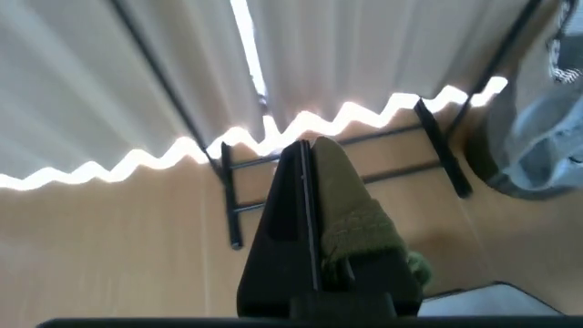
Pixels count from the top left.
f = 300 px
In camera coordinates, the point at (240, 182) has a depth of 1059 millimeters.
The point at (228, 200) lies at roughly 998 millimeters from the camera.
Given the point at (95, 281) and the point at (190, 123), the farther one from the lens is the point at (95, 281).
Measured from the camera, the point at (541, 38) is 687 millimeters away.
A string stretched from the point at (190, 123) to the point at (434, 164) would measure 792 millimeters.
